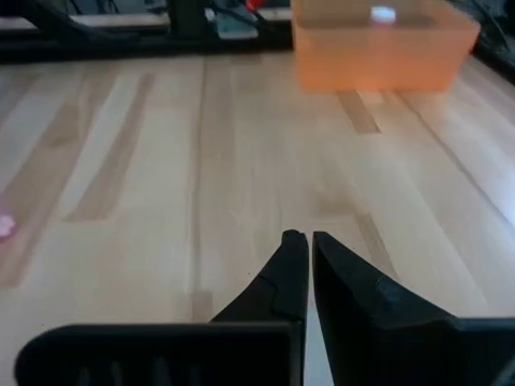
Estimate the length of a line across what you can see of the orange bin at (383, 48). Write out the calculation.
True size ≈ 17.7 cm
Opposite edges: (295, 45), (472, 45)
Apparent size = 472 - 295 = 177 px
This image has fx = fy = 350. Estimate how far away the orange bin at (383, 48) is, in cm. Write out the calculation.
Distance = focal length × true size / apparent size = 350 × 17.7 / 177 = 35.0 cm
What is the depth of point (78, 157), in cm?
28.9
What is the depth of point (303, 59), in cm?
35.1
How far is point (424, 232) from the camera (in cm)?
23.0
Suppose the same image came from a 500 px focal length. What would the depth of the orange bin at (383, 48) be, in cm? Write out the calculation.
Distance = focal length × true size / apparent size = 500 × 17.7 / 177 = 50.0 cm
